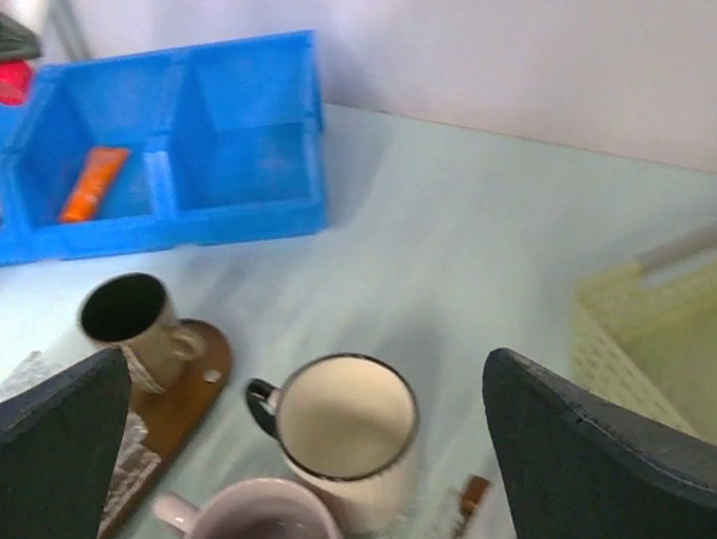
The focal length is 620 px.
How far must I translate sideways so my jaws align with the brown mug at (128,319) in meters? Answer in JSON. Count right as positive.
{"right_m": -0.136}
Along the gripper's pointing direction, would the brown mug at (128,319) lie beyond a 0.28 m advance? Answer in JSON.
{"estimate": false}
